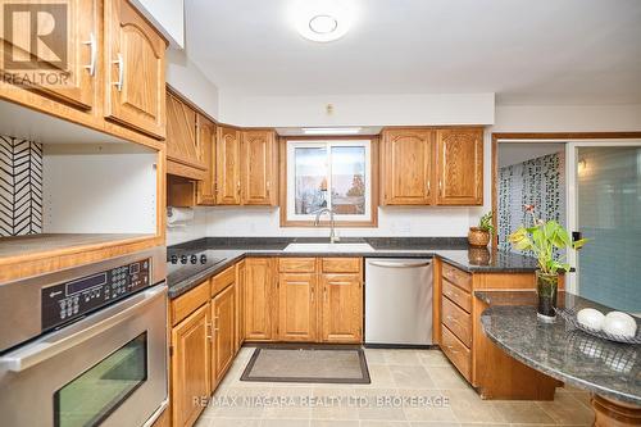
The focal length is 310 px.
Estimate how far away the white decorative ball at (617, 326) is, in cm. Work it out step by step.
Opposite edges: (602, 326), (637, 326)
Physical size ≈ 12.3 cm
Size in the image = 637 - 602 = 35 px
Distance = focal length × physical size / size in the image = 310 × 12.3 / 35 = 108.9 cm
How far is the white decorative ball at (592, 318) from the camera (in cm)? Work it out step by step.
Opposite edges: (576, 314), (603, 322)
Physical size ≈ 10.4 cm
Size in the image = √((603 - 576)² + (322 - 314)²) = 28 px
Distance = focal length × physical size / size in the image = 310 × 10.4 / 28 = 115.1 cm
